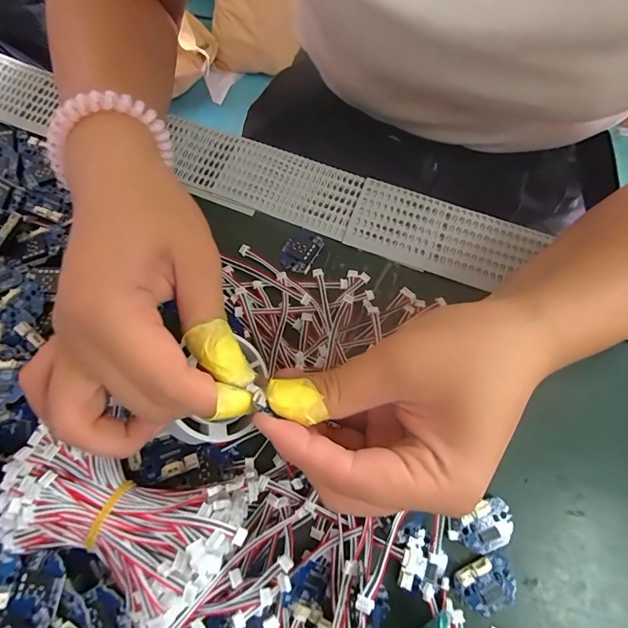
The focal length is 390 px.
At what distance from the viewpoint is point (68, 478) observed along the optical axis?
165 millimetres

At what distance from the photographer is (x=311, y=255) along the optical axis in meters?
0.243

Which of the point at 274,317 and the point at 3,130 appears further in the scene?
the point at 3,130

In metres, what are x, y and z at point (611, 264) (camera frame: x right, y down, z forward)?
(0.136, -0.023, 0.188)

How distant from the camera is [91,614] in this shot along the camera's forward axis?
163mm

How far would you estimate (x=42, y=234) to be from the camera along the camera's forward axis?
237 mm

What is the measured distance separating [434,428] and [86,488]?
0.147 metres

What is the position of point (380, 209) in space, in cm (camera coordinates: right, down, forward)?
(4.3, -6.9, 26.0)

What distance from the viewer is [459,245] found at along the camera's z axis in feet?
0.836

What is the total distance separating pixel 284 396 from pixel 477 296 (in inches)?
5.68

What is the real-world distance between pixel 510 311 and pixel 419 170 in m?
0.201

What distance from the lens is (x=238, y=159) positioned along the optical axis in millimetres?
265

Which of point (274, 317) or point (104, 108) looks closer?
point (104, 108)

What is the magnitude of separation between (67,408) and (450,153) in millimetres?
311

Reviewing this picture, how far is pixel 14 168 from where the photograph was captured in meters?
0.250

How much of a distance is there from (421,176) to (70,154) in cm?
25.8

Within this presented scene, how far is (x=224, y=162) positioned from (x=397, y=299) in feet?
0.492

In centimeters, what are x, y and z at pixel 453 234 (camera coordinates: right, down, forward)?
(8.9, -5.2, 25.7)

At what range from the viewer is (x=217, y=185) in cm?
25.8

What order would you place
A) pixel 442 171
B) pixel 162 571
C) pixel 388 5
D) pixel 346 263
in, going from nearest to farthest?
pixel 162 571, pixel 388 5, pixel 346 263, pixel 442 171

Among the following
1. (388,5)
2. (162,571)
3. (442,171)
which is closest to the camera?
(162,571)

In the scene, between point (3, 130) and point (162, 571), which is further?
point (3, 130)

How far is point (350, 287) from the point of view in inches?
9.52
